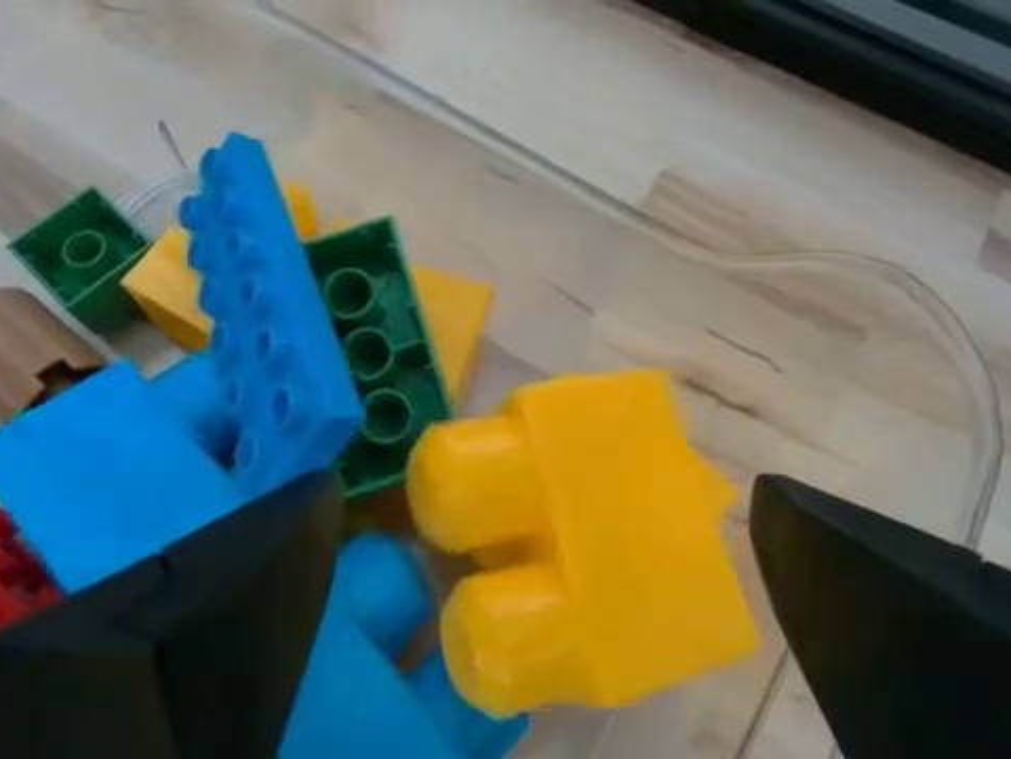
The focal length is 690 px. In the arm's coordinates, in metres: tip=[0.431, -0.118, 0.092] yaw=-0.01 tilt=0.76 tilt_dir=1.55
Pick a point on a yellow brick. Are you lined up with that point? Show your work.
Yellow brick: pixel (580, 526)
Going straight down, the gripper lands at: (531, 540)
Offset right in the picture ≈ 0.010 m
Offset up in the picture ≈ 0.002 m
Picture right, in the arm's axes = (cos(yaw), sin(yaw)) = (cos(-0.01), sin(-0.01)) = (1.000, -0.010)
Picture up, in the arm's axes = (-sin(yaw), cos(yaw)) = (0.010, 1.000)
Move = offset right · picture right + offset up · picture up = 0.010 · (1.000, -0.010) + 0.002 · (0.010, 1.000) = (0.010, 0.002) m
New position = tip + move = (0.431, -0.118) + (0.010, 0.002) = (0.441, -0.116) m
Length of the move = √(0.010² + 0.002²) = 0.010 m
Lined up (within 0.02 m)? 0.010 < 0.02, so yes
